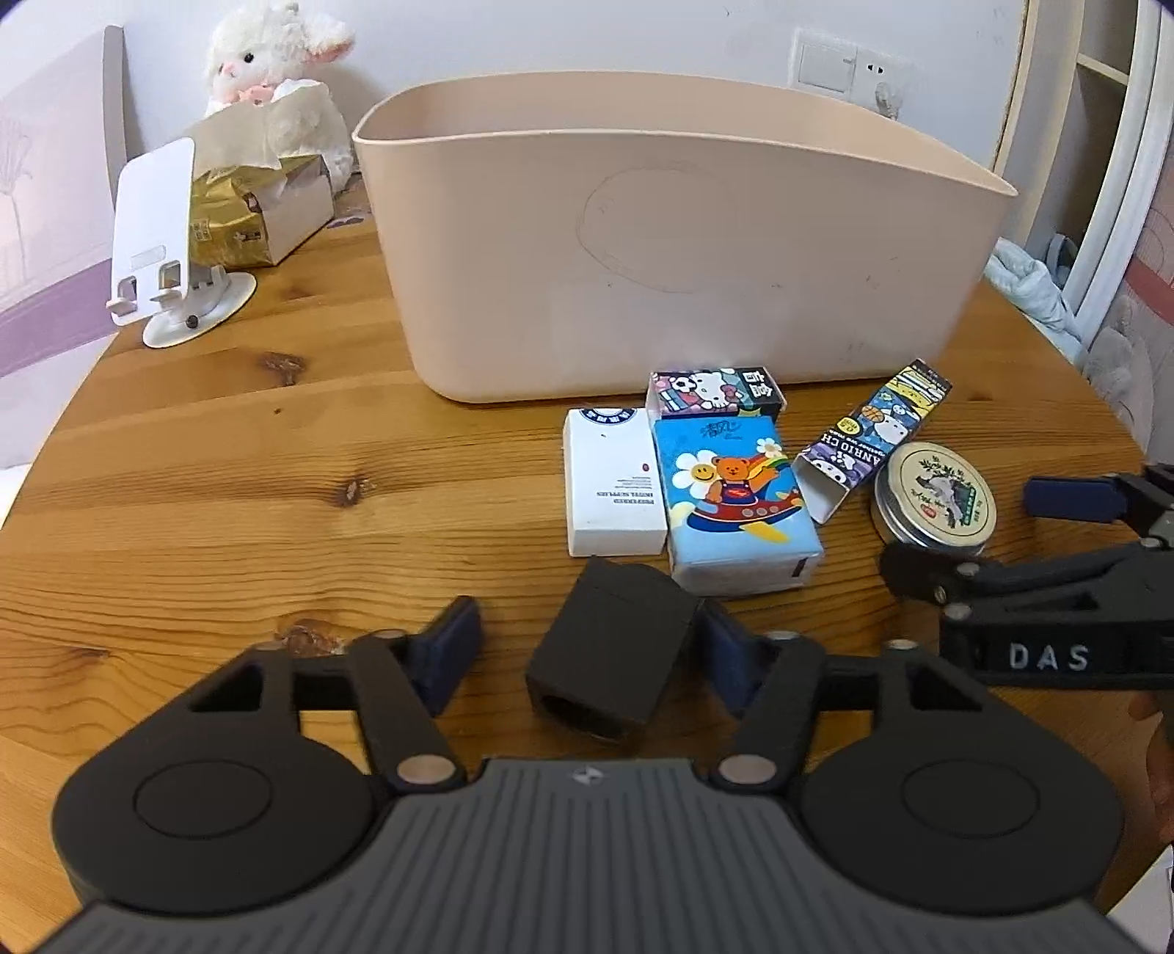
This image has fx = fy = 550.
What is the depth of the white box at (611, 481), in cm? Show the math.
Physical span ≈ 3.2 cm
Edge pixels: (565, 483), (659, 479)
Span in pixels = √((659 − 565)² + (483 − 479)²) = 94 px
Depth = focal length × physical span ÷ span in pixels = 550 × 3.2 ÷ 94 = 18.7 cm
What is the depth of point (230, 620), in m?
0.157
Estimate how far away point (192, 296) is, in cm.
29.3
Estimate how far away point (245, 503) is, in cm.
19.2
